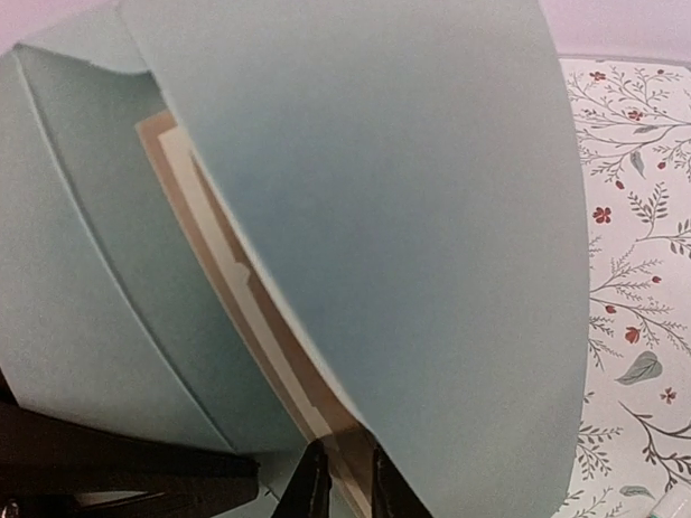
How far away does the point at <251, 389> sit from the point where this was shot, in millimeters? Around 75 mm.
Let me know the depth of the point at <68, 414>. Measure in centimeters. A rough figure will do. About 6 cm from the camera.
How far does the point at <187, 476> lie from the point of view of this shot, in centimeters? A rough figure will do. It's 7 cm away.
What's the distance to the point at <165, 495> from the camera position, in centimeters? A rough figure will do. It's 8 cm away.
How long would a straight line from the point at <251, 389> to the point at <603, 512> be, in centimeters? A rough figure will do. It's about 23 cm.
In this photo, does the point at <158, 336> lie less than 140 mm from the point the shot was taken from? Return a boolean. true
